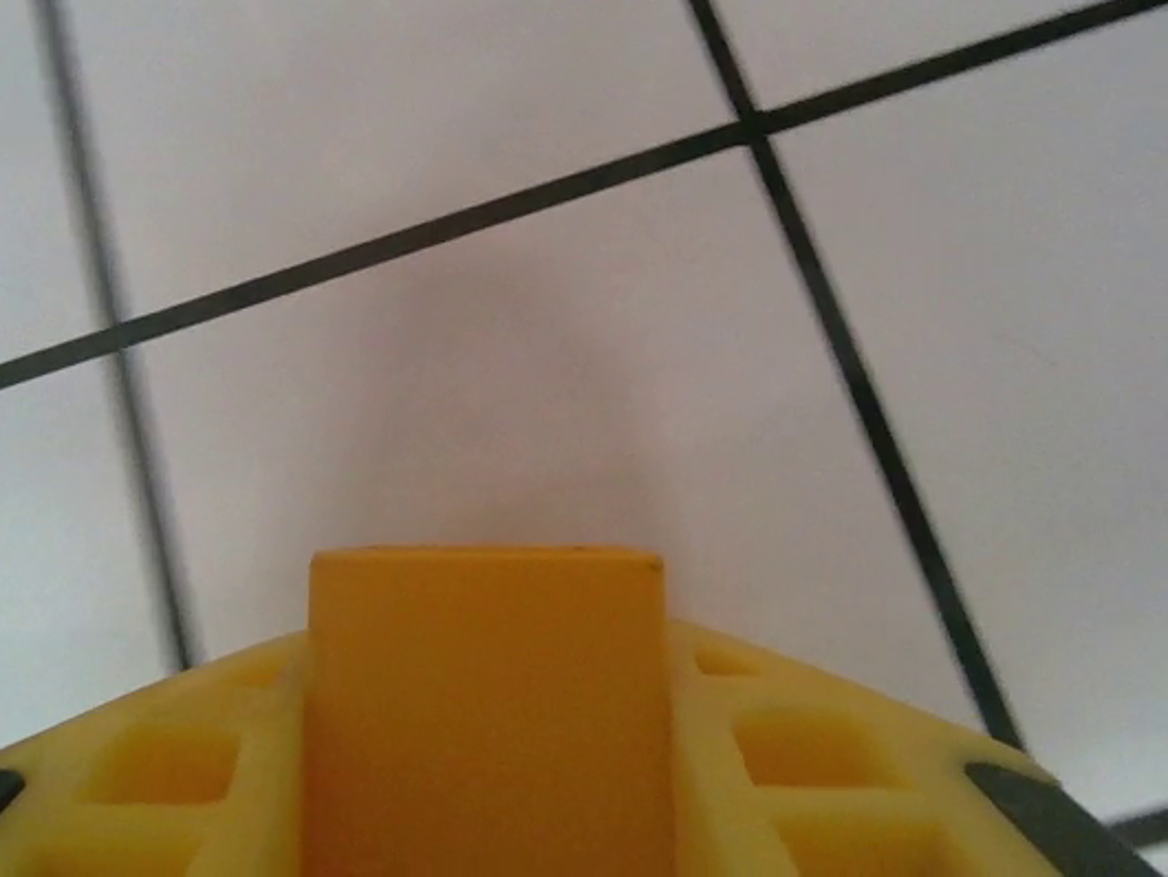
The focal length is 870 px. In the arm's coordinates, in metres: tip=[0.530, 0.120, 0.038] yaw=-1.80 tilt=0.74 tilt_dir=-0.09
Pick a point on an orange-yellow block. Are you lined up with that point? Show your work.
Orange-yellow block: at (485, 666)
Where the gripper would land if lowered vertically: (481, 678)
Error right in the picture ≈ 0.002 m
Error up in the picture ≈ 0.003 m
Picture right, in the arm's axes = (cos(yaw), sin(yaw)) = (cos(-1.80), sin(-1.80)) = (-0.227, -0.974)
Picture up, in the arm's axes = (-sin(yaw), cos(yaw)) = (0.974, -0.227)
Move = error right × picture right + error up × picture up = 0.002 × (-0.227, -0.974) + 0.003 × (0.974, -0.227) = (0.002, -0.003) m
Goal = tip + move = (0.530, 0.120) + (0.002, -0.003) = (0.532, 0.117) m
Distance to move = √(0.002² + (-0.003)²) = 0.004 m
Lined up (within 0.02 m)? 0.004 < 0.02, so yes
